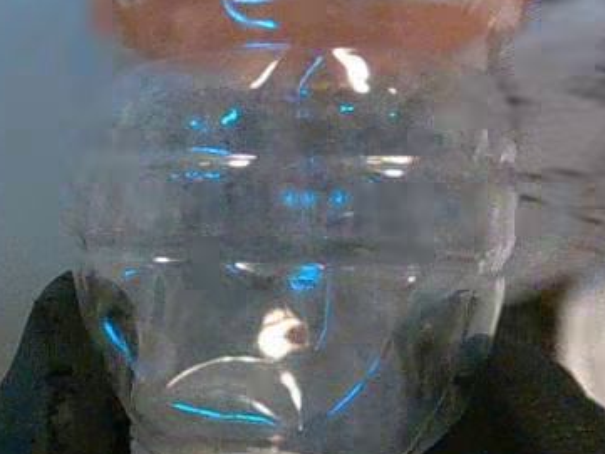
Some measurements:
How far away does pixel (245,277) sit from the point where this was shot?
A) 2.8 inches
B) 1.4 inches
A)
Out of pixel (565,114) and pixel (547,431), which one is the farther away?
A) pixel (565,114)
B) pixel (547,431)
A)
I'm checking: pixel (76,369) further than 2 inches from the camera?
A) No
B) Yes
B)
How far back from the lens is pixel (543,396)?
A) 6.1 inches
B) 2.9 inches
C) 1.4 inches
B)
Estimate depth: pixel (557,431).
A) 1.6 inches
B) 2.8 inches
B)
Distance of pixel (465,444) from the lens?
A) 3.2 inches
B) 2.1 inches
A)
